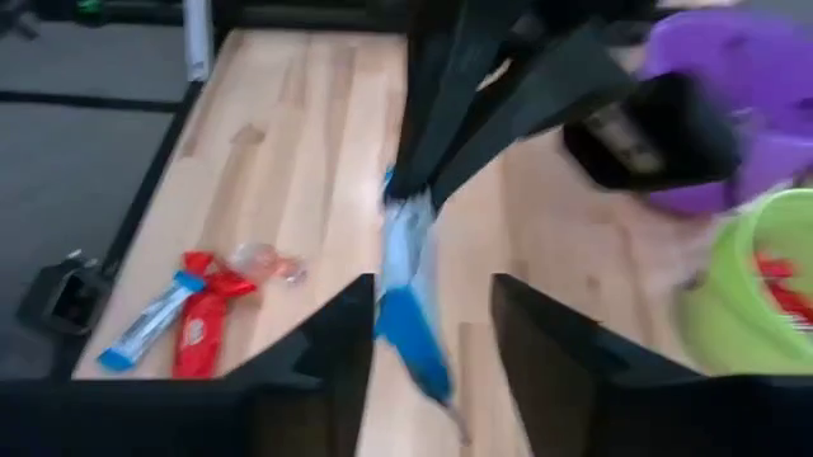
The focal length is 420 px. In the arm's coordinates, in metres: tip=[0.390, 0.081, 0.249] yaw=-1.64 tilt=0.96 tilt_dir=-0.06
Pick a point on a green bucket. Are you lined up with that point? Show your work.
Green bucket: pixel (741, 335)
Going straight down, the gripper lands at: (421, 435)
Gap right in the picture ≈ 0.216 m
Gap up in the picture ≈ 0.051 m
Picture right, in the arm's axes = (cos(yaw), sin(yaw)) = (cos(-1.64), sin(-1.64)) = (-0.069, -0.998)
Picture up, in the arm's axes = (-sin(yaw), cos(yaw)) = (0.998, -0.069)
Move = gap right × picture right + gap up × picture up = 0.216 × (-0.069, -0.998) + 0.051 × (0.998, -0.069) = (0.036, -0.219) m
Goal = tip + move = (0.390, 0.081) + (0.036, -0.219) = (0.426, -0.138) m
Length of the move = √(0.036² + (-0.219)²) = 0.222 m
Lined up (within 0.02 m)? 0.222 ≥ 0.02, so no
